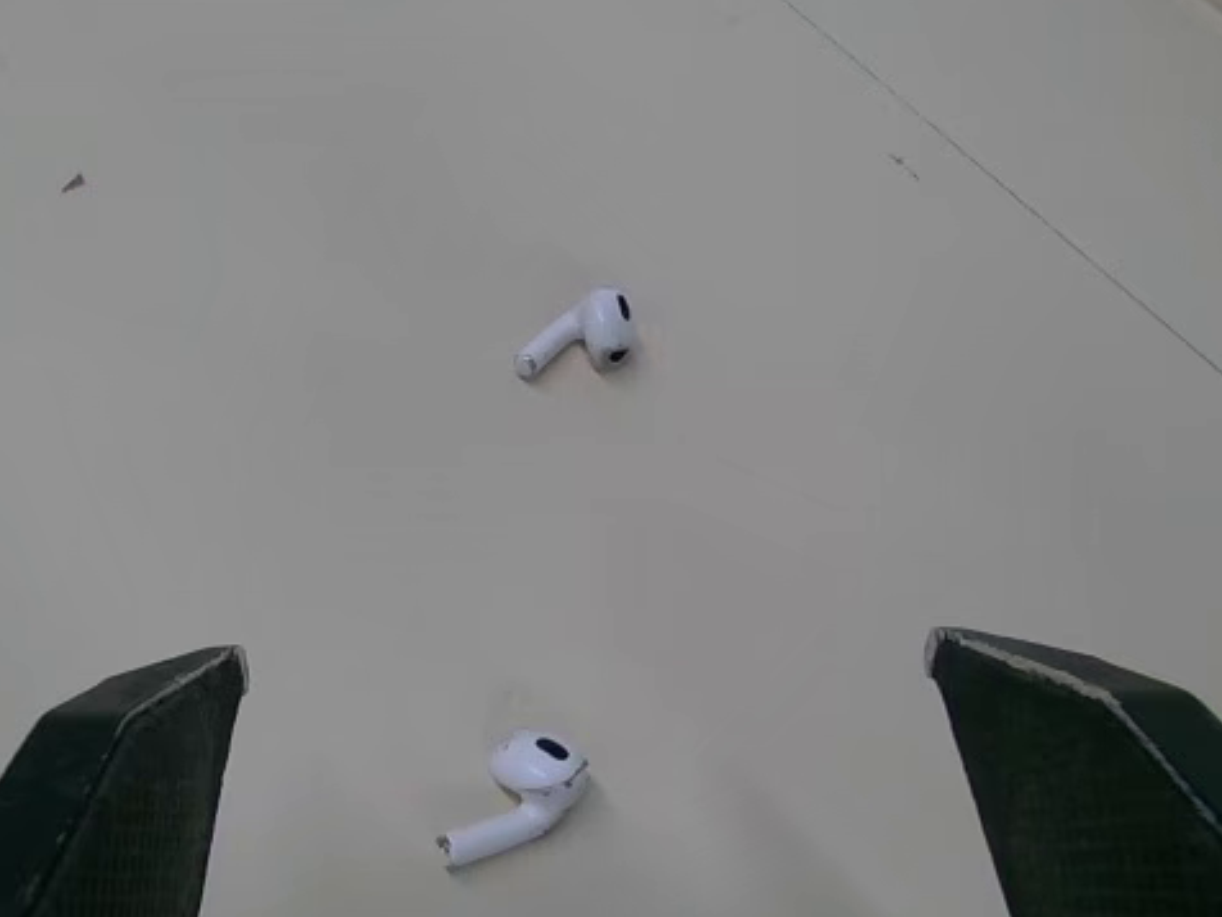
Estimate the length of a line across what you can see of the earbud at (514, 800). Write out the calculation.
Physical size ≈ 3.0 cm
Edges: (459, 867), (562, 743)
Size in the image = √((562 − 459)² + (867 − 743)²) = 161 px
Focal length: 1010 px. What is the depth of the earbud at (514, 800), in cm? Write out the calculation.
Depth = focal length × physical size ÷ size in the image = 1010 × 3.0 ÷ 161 = 18.8 cm
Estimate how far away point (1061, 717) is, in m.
0.080
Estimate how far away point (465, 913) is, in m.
0.165
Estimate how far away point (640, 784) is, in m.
0.184
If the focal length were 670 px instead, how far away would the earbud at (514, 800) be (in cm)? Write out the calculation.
Depth = focal length × physical size ÷ size in the image = 670 × 3.0 ÷ 161 = 12.5 cm
